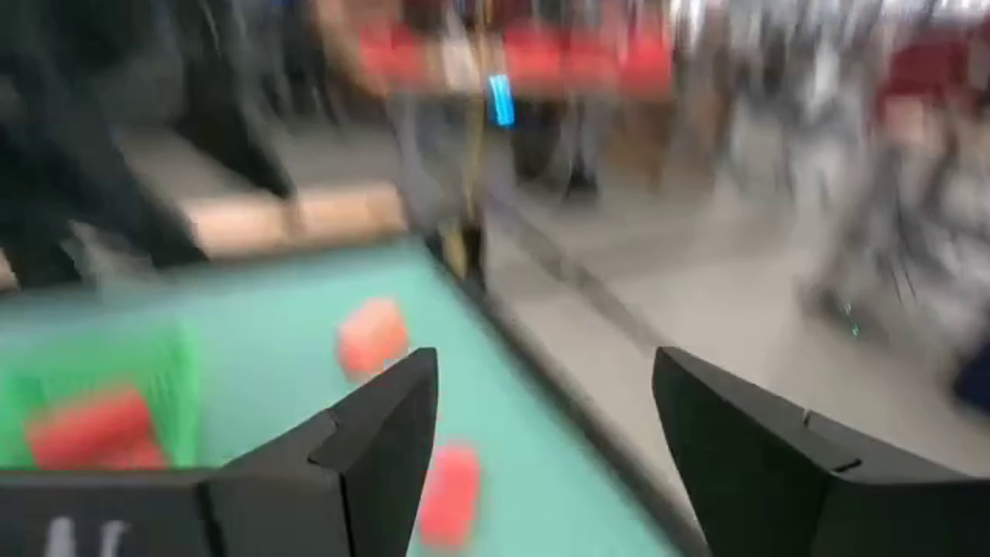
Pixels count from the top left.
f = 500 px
To shift a zoomed-in viewing window from the red block at (104,420) over to the salmon-pink rounded block at (373,334), would the window move left or right?
1. right 2. left
=> 1
If the gripper must move toward the salmon-pink rounded block at (373,334), should it shift left or right in this view?
1. right 2. left
=> 2
Is the red block at (104,420) less or more of a hazard to an arm working on the right side of the view than to one on the left?
1. more 2. less
=> 2
